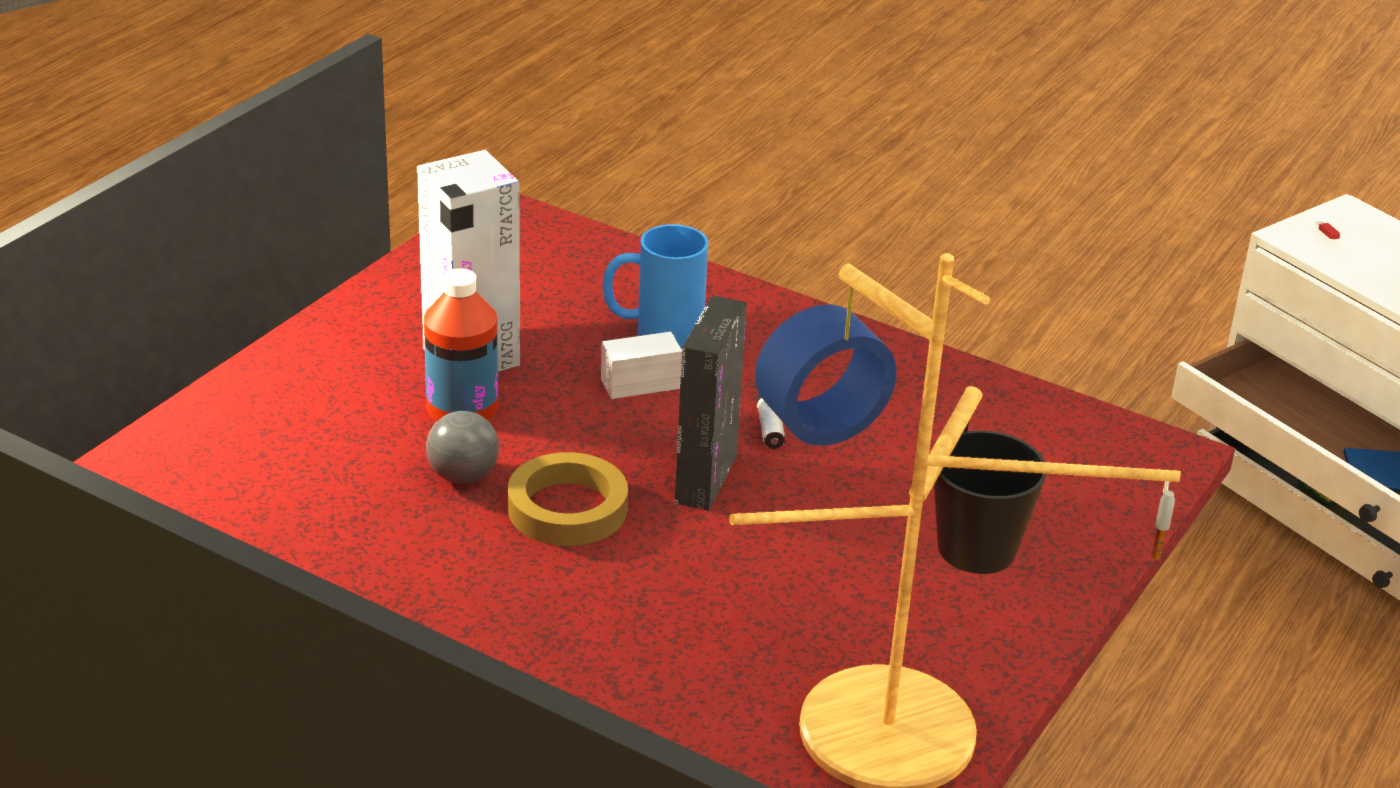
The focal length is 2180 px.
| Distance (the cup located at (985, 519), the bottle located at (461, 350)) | 0.60 m |
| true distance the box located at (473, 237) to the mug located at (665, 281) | 0.21 m |
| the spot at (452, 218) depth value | 2.02 m |
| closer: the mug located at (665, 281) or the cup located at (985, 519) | the cup |
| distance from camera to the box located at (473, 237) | 2.05 m |
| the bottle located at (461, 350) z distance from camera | 2.02 m |
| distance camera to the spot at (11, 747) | 1.76 m |
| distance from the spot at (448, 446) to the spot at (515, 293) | 0.22 m |
